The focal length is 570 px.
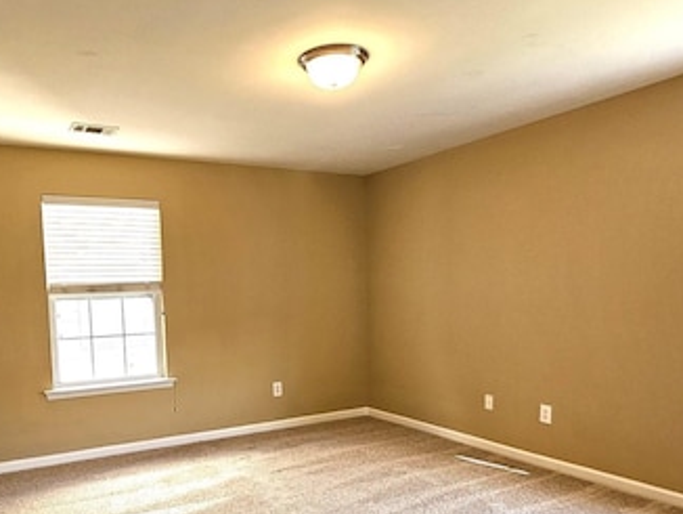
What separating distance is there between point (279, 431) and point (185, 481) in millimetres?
1418

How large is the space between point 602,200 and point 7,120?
11.9ft

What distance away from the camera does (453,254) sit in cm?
472

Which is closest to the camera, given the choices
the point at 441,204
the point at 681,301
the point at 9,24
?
the point at 9,24

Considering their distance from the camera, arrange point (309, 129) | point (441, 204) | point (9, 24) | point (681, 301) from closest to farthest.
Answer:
point (9, 24), point (681, 301), point (309, 129), point (441, 204)

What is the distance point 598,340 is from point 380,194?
2.40m

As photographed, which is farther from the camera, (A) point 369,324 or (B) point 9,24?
(A) point 369,324

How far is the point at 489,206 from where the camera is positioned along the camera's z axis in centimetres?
445

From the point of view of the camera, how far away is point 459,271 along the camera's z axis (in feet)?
15.3

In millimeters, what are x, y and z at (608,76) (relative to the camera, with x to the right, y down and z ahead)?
(1375, -905, 3404)

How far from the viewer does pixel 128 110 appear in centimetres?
330

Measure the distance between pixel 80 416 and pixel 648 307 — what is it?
3854mm

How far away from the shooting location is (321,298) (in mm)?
5316

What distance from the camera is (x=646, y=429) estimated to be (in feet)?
11.4

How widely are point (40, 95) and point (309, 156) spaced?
2.23 m

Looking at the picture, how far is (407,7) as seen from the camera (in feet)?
7.86

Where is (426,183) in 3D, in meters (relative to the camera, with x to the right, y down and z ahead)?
(0.66, -0.56, 4.99)

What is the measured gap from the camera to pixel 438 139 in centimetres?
448

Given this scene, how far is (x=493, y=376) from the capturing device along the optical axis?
4.37 meters

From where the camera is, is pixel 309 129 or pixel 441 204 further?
pixel 441 204

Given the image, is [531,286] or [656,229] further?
[531,286]

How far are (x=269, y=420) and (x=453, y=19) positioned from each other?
3.56 m

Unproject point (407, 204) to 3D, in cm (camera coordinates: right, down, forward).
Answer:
(53, -41, 517)
